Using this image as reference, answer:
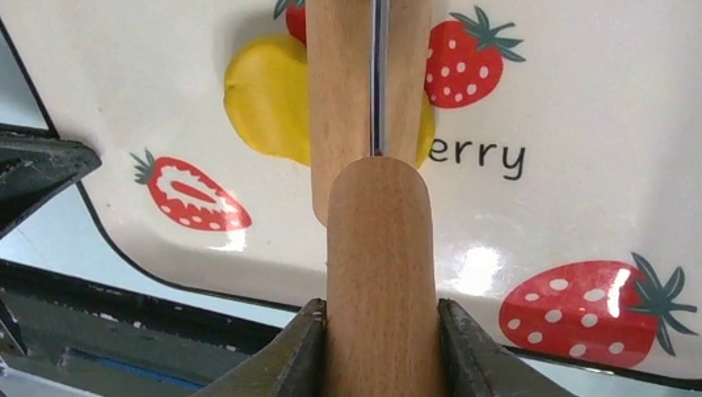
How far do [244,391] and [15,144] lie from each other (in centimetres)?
24.4

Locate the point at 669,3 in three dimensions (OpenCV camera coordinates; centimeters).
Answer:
(10.1, -6.2, 17.6)

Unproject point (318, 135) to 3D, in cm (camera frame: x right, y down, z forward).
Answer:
(-1.1, -2.1, 19.8)

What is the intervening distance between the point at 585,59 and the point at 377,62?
83 millimetres

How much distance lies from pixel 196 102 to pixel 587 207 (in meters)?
0.180

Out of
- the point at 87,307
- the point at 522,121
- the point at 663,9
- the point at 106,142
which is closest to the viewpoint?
the point at 663,9

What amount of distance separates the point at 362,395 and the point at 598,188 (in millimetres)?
158

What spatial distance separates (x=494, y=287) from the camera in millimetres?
271

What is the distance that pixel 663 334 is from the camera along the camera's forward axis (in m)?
0.247

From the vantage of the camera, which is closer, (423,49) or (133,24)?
(423,49)

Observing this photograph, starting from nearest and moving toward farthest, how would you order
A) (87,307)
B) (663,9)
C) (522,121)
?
(663,9)
(522,121)
(87,307)

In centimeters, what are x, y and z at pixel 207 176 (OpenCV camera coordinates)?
(-7.2, -1.1, 29.4)

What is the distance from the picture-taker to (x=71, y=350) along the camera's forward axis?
47.0 centimetres

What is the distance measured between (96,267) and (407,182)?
31.2cm

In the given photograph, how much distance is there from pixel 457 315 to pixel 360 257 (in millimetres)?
26

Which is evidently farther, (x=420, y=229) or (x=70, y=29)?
(x=70, y=29)

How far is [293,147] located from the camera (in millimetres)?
254

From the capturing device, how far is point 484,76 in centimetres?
21.2

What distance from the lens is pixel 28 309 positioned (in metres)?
0.456

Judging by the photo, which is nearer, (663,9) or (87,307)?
(663,9)

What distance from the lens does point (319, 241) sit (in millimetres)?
294

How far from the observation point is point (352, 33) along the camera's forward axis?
16.9 cm

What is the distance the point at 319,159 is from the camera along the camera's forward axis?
0.203 m
